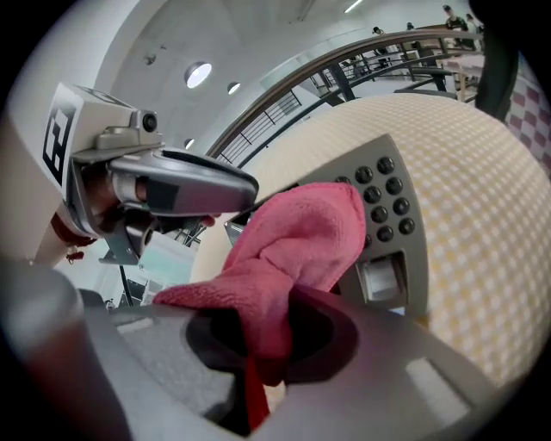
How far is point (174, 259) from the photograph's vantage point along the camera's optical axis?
1.294m

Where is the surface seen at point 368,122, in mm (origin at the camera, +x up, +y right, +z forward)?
(248, 231, 241)

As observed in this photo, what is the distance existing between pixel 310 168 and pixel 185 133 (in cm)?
639.4

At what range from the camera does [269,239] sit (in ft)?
0.232

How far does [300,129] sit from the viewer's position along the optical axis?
20.56 inches

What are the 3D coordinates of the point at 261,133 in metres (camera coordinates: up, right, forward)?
(4.414, -0.769, 5.857)

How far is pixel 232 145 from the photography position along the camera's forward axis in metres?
5.966

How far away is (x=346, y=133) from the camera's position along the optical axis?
0.899 ft

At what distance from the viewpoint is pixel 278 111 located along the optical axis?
5.173m

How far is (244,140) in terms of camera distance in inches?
233.24

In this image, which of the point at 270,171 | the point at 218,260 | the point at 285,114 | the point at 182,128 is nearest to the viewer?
the point at 218,260

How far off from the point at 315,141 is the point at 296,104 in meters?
7.060

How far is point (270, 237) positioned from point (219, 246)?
1.245ft

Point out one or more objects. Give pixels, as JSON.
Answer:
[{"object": "pink terry cloth", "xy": [297, 245]}, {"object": "checked table", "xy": [485, 182]}]

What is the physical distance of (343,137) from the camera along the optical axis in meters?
0.275

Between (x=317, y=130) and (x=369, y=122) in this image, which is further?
(x=317, y=130)

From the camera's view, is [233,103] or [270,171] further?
[233,103]

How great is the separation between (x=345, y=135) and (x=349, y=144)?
54 mm
